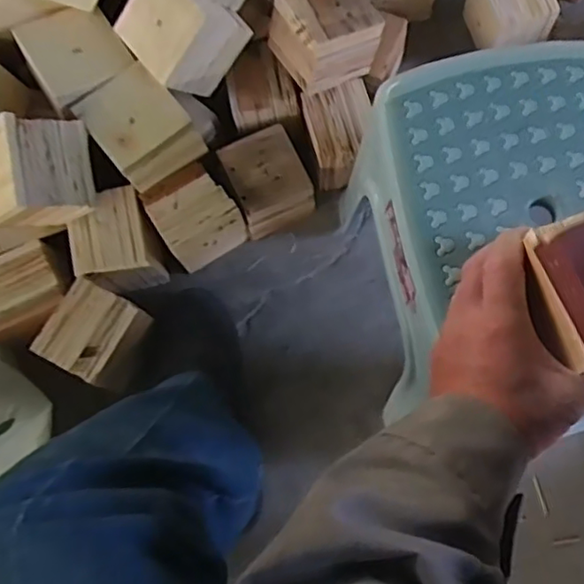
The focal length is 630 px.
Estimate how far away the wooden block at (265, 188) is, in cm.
76.8
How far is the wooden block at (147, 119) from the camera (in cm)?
68.9
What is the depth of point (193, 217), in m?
0.702
